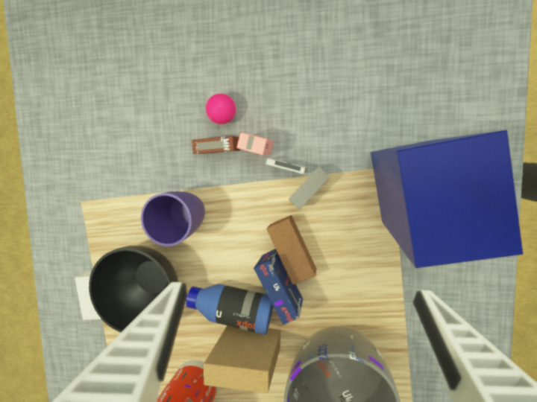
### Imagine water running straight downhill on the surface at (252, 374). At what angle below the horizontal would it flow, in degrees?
2

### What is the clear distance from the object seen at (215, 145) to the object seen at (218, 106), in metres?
0.017

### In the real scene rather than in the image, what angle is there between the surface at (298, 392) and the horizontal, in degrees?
82

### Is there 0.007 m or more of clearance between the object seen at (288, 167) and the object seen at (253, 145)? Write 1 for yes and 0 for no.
0

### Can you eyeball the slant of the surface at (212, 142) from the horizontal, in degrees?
1

